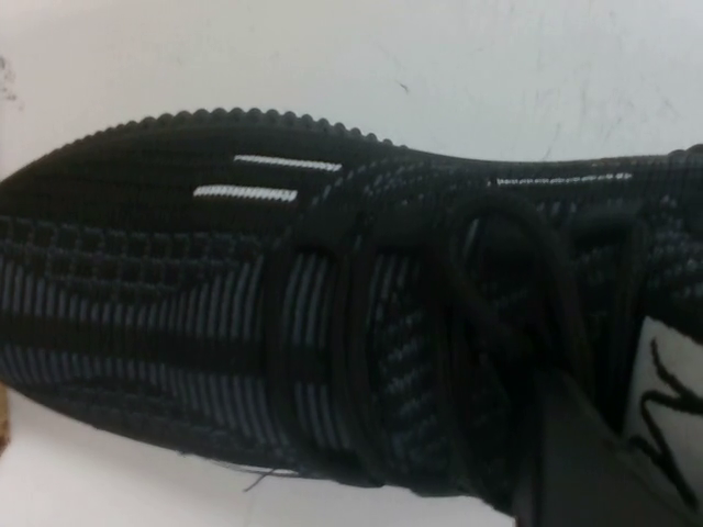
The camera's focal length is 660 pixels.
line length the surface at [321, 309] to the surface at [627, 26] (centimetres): 12.3
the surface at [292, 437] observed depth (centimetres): 14.5
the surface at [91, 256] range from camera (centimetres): 15.6
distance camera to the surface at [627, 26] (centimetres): 18.6
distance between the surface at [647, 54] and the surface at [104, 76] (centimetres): 15.5
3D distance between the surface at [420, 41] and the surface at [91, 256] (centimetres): 10.7
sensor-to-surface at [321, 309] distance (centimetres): 13.7
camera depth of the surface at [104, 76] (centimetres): 19.5
